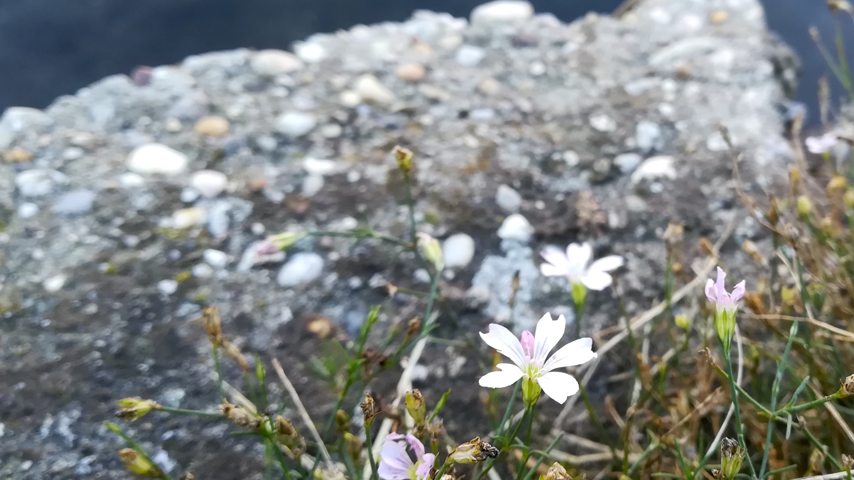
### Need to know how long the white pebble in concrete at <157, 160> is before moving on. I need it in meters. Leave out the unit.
0.013

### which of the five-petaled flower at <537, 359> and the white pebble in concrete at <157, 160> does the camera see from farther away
white pebble in concrete

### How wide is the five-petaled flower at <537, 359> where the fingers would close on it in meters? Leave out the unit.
0.014

